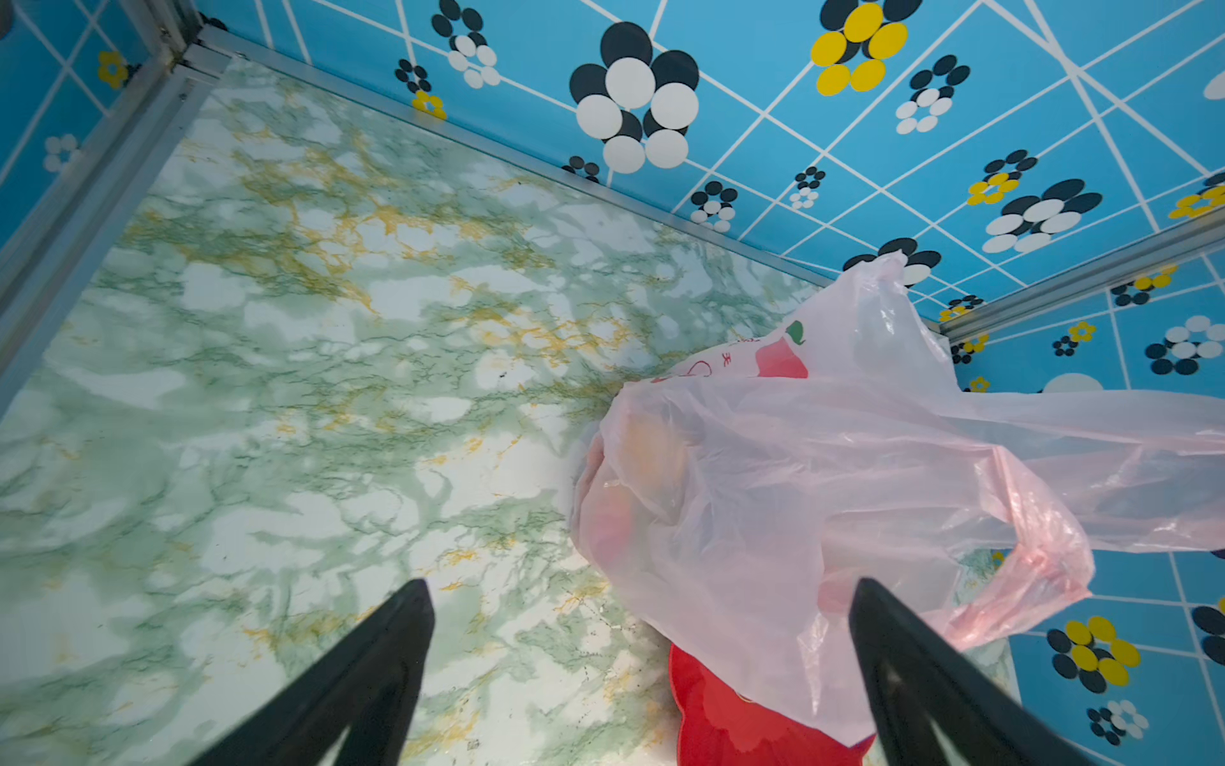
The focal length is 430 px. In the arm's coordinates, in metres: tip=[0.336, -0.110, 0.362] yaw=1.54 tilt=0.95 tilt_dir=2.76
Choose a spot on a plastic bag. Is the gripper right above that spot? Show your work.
Plastic bag: pixel (793, 469)
Going straight down, the gripper lands at: (463, 565)
Offset right in the picture ≈ 0.140 m
Offset up in the picture ≈ 0.050 m
Picture right, in the arm's axes = (cos(yaw), sin(yaw)) = (cos(1.54), sin(1.54)) = (0.031, 1.000)
Picture up, in the arm's axes = (-sin(yaw), cos(yaw)) = (-1.000, 0.031)
Move = offset right * picture right + offset up * picture up = 0.140 * (0.031, 1.000) + 0.050 * (-1.000, 0.031) = (-0.046, 0.142) m
Goal = tip + move = (0.336, -0.110) + (-0.046, 0.142) = (0.290, 0.032) m
Length of the move = sqrt((-0.046)^2 + 0.142^2) = 0.149 m
Lined up (within 0.02 m)? 0.149 >= 0.02, so no
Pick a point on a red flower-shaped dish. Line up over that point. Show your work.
Red flower-shaped dish: pixel (734, 732)
Going straight down, the gripper lands at: (463, 565)
Offset right in the picture ≈ 0.270 m
Offset up in the picture ≈ -0.143 m
Picture right, in the arm's axes = (cos(yaw), sin(yaw)) = (cos(1.54), sin(1.54)) = (0.031, 1.000)
Picture up, in the arm's axes = (-sin(yaw), cos(yaw)) = (-1.000, 0.031)
Move = offset right * picture right + offset up * picture up = 0.270 * (0.031, 1.000) + (-0.143) * (-1.000, 0.031) = (0.151, 0.266) m
Goal = tip + move = (0.336, -0.110) + (0.151, 0.266) = (0.487, 0.156) m
Length of the move = sqrt(0.151^2 + 0.266^2) = 0.306 m
Already lined up (within 0.02 m)? 0.306 >= 0.02, so no
